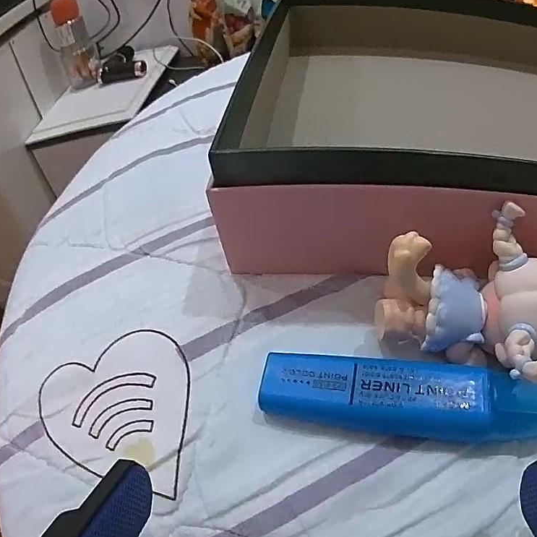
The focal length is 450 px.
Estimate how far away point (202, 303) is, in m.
0.174
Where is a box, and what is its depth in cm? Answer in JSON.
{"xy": [384, 111], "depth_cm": 24.4}
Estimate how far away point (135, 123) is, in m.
0.257
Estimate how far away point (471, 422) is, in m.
0.136
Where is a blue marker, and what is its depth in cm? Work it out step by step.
Location: (380, 395)
Endpoints: (408, 435), (416, 361)
Size in pixels = √((416 − 408)² + (435 − 361)²) = 74 px
Real size ≈ 2.4 cm
Depth = focal length × real size / size in pixels = 450 × 2.4 / 74 = 14.6 cm
